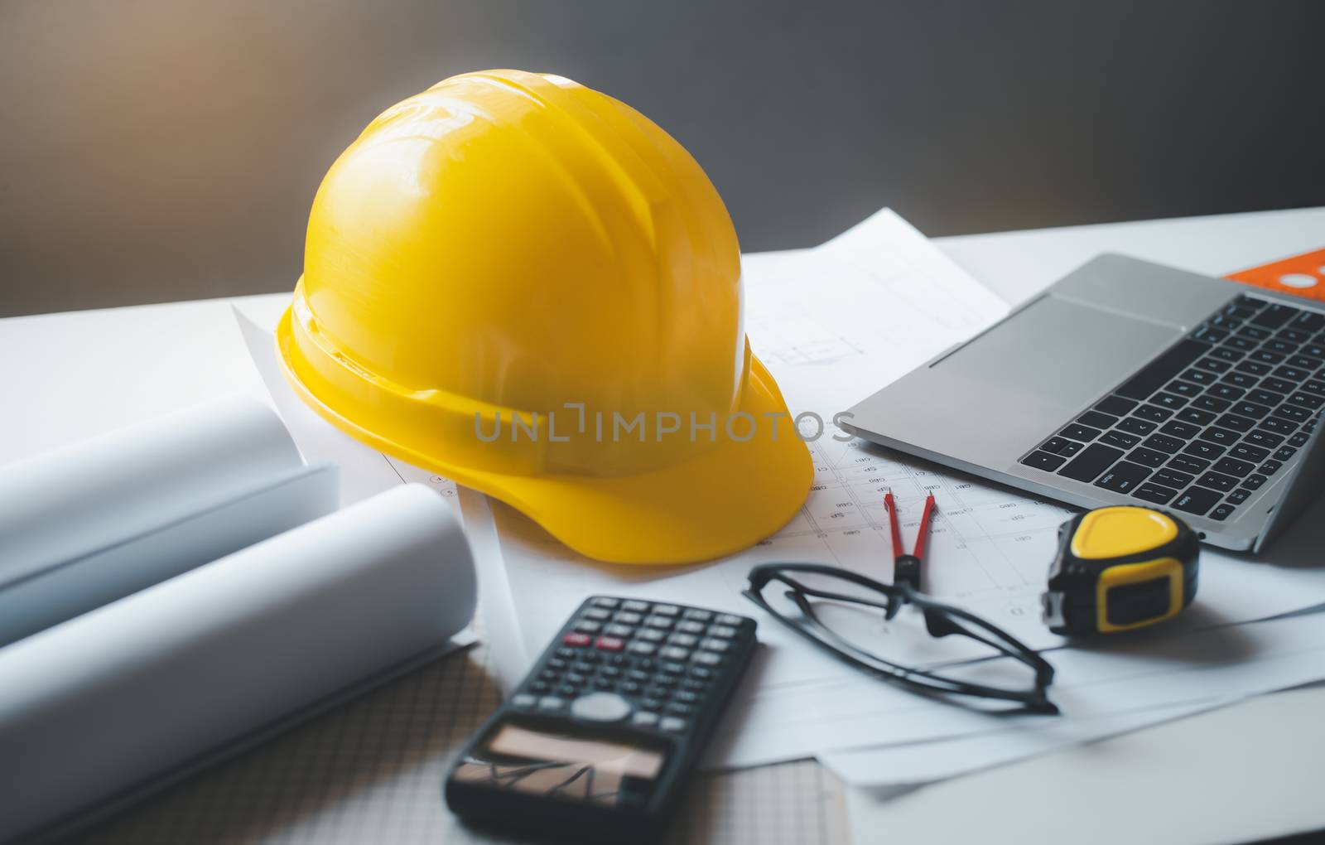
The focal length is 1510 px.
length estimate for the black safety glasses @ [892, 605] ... 14 cm
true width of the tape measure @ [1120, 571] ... 7 cm
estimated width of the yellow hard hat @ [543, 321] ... 20 cm
